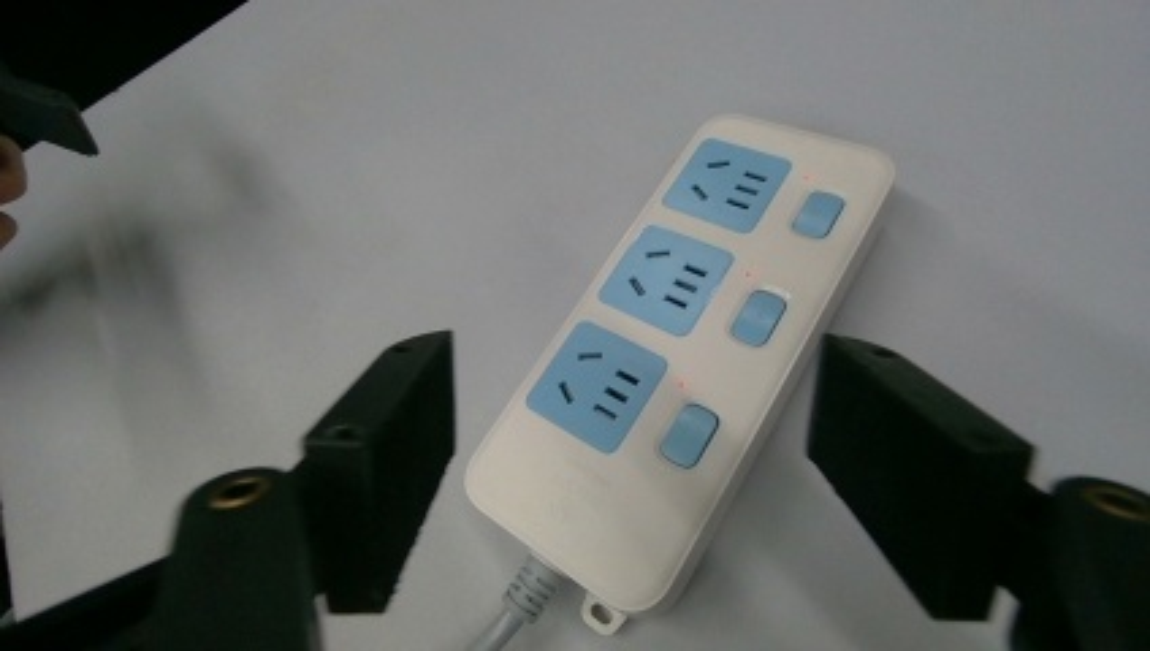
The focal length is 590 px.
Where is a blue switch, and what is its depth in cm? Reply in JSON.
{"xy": [758, 316], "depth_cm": 17.7}
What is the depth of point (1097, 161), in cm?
19.9
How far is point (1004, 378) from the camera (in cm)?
17.7
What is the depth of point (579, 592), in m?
0.182
